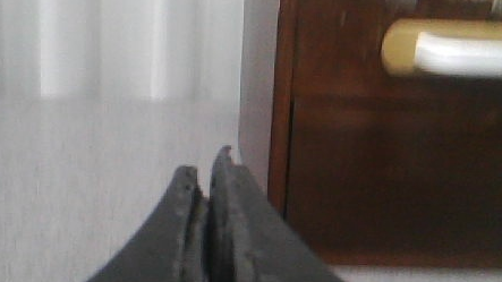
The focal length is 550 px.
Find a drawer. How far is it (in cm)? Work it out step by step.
Pixel: (460, 180)
Edges: (431, 100), (431, 264)
Size in the image = 264 - 100 = 164 px
Physical size ~ 11.8 cm
Distance from the camera = focal length * physical size / size in the image = 550 * 11.8 / 164 = 39.6 cm
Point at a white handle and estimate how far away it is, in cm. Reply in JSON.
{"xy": [445, 56], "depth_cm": 32.9}
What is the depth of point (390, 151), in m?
0.37
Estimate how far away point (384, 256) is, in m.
0.39
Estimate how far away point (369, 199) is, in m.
0.38
